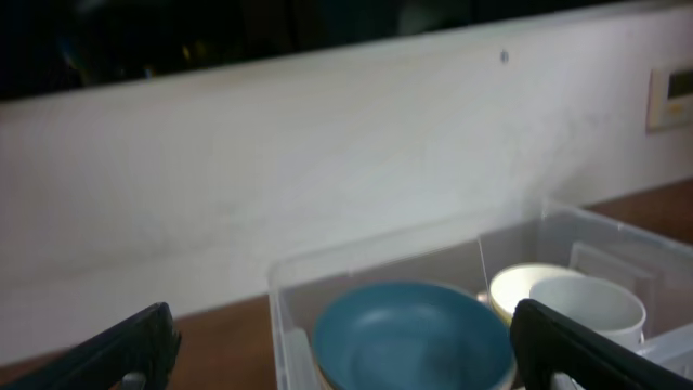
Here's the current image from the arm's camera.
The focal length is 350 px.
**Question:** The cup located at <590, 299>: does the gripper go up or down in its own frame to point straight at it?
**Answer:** Down.

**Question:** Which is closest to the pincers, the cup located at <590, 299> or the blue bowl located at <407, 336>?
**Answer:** The cup.

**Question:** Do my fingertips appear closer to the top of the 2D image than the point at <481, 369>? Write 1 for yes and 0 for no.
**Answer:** 1.

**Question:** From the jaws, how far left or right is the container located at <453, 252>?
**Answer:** 5.7 in right.

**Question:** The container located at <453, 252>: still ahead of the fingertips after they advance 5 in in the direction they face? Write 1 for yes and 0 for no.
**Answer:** 1

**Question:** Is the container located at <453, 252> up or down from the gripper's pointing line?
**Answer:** Down.

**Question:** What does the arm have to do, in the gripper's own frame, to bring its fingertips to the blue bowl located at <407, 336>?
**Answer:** 2.9 in right, 10.7 in down, 9.4 in forward.

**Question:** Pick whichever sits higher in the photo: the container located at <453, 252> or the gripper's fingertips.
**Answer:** The container located at <453, 252>.

